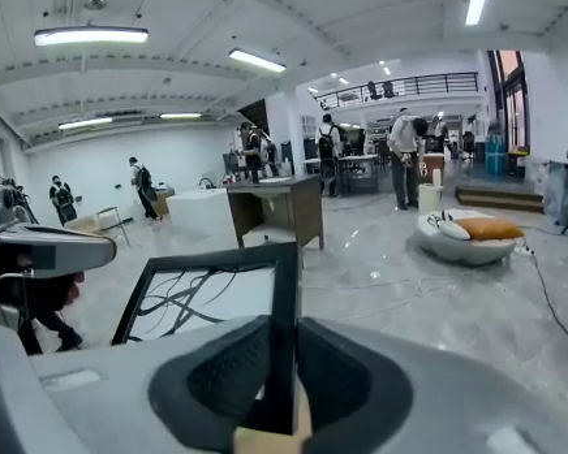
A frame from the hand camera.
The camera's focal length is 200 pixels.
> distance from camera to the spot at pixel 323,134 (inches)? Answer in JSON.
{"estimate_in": 132.9}
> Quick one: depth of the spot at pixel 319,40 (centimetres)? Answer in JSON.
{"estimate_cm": 222.4}
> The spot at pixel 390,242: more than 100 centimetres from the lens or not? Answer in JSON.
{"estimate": true}
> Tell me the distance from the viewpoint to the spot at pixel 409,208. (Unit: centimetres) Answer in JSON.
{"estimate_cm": 270.2}
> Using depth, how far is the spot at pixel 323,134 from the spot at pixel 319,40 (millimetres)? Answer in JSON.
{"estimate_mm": 1589}
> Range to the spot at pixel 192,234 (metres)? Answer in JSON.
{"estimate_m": 2.964}
